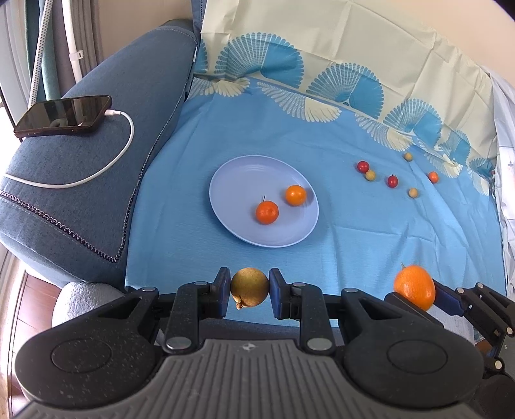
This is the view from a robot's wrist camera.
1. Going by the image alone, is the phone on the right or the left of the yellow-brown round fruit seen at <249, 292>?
left
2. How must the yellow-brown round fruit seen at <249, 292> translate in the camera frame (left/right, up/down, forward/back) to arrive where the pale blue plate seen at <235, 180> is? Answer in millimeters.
left: 28, up: 105, forward: 294
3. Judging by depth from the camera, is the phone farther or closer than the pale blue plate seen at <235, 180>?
closer
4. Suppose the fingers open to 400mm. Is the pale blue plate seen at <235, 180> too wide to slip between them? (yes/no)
No
